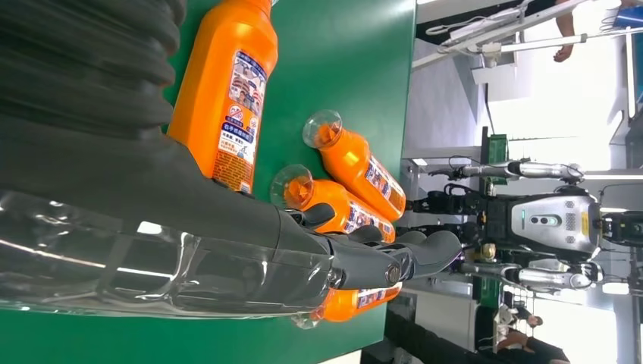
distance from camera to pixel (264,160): 17.1 inches.
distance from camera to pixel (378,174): 22.0 inches.
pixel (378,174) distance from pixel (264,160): 8.4 inches.
